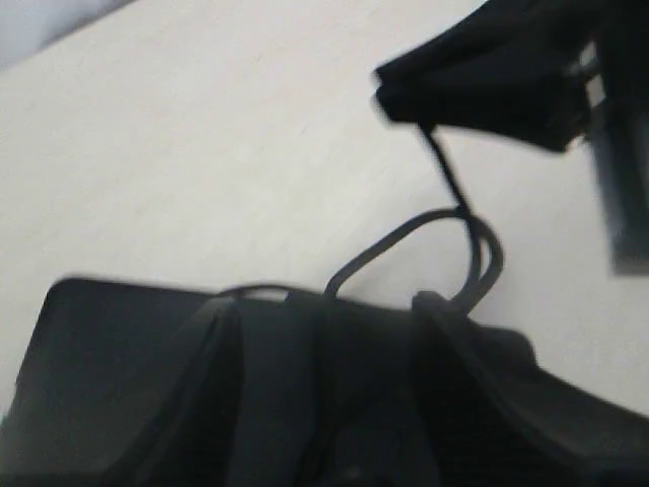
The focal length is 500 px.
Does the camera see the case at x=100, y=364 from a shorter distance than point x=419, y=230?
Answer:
Yep
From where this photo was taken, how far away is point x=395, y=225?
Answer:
Looks like 38.2 centimeters.
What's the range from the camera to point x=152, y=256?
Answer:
Estimated at 33.5 centimeters.
